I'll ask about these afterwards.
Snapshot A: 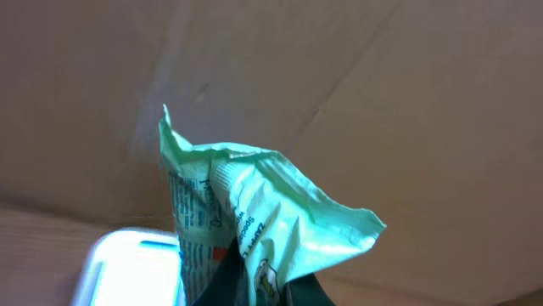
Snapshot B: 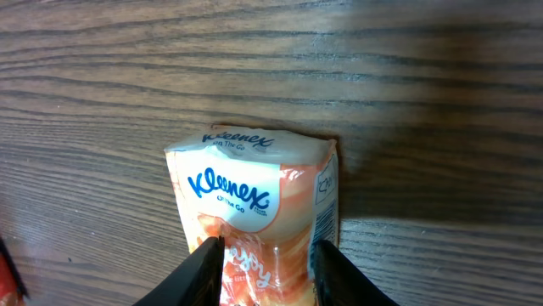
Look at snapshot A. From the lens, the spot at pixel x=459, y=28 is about 0.217 m away.
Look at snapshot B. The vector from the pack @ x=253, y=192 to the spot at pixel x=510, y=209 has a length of 0.078 m.
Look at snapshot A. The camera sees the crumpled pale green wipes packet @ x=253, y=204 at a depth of 0.081 m.
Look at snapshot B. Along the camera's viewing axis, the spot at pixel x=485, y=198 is 0.084 m out.
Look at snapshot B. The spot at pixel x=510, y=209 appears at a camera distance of 0.082 m.
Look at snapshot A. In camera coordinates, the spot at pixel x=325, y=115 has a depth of 0.258 m.
